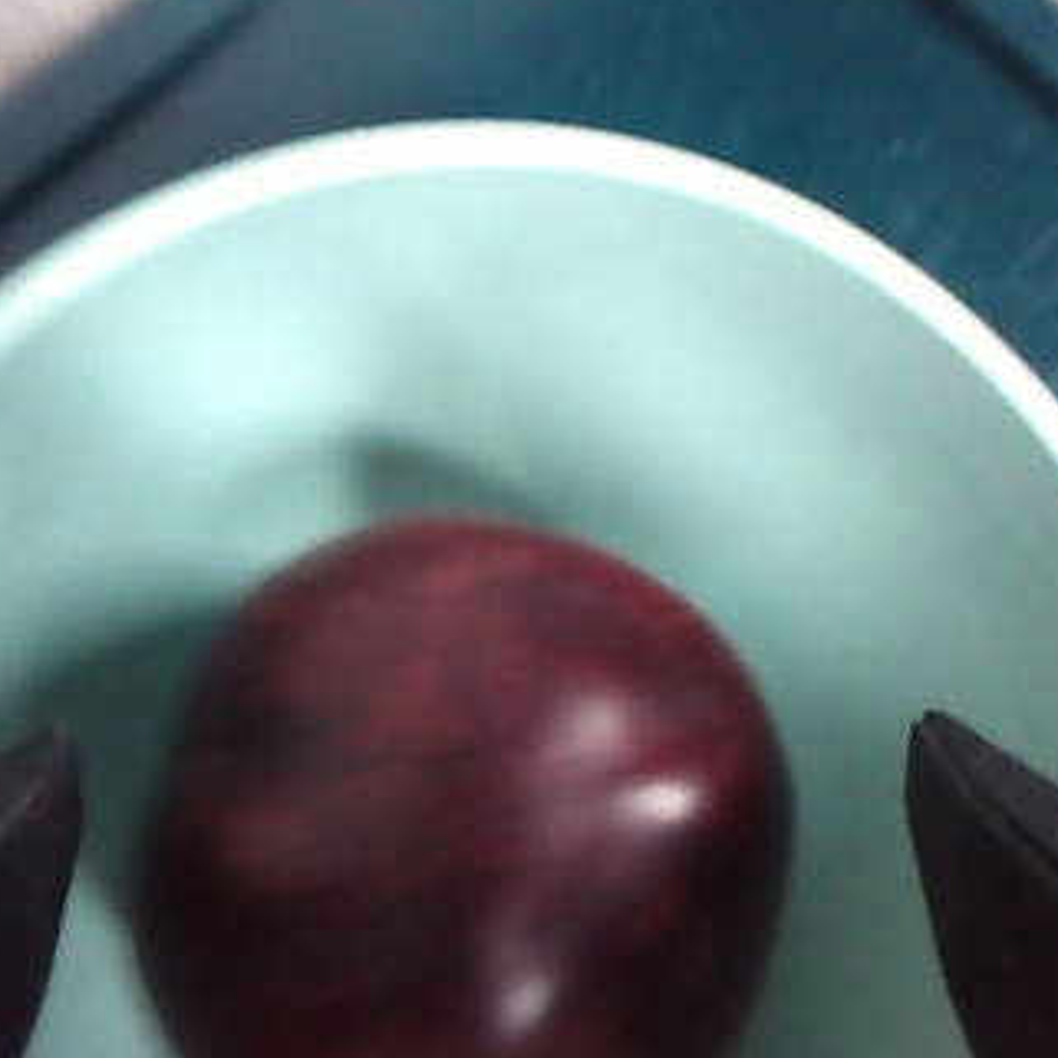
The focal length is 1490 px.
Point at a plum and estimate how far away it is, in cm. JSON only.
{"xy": [459, 852], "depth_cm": 11.4}
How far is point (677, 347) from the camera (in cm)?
15.6
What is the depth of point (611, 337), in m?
0.16
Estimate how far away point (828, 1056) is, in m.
0.16
